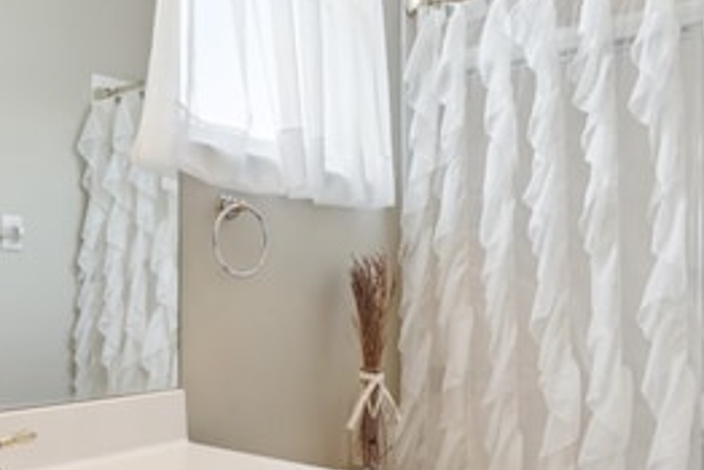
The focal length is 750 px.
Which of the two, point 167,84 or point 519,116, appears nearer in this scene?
point 167,84

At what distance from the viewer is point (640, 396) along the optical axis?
5.60ft

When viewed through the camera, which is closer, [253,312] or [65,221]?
[65,221]

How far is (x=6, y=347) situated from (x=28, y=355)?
36 millimetres

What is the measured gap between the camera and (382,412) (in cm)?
172

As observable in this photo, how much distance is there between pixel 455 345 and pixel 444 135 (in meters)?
0.53

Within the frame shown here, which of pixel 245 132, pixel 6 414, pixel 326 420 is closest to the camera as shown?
pixel 6 414

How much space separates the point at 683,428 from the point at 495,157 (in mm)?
748

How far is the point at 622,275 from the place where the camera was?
171 cm

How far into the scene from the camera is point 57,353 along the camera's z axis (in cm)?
125

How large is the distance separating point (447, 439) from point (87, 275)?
0.99 metres

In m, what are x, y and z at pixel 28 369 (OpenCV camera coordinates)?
(-0.52, 0.22, 1.20)

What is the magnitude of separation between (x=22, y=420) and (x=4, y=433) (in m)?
0.04

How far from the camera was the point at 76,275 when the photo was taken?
51.0 inches

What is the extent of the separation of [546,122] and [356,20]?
0.49m

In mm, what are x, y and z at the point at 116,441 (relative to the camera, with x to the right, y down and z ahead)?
(-414, 367, 1289)

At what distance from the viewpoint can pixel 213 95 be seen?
138 cm

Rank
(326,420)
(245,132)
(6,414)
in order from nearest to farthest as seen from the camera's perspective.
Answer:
(6,414) < (245,132) < (326,420)

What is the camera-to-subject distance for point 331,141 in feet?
5.18

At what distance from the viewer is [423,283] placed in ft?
6.30

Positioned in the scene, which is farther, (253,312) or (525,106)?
(525,106)

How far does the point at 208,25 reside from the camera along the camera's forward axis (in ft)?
4.58

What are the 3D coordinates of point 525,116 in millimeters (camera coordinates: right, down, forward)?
(421, -275, 1882)
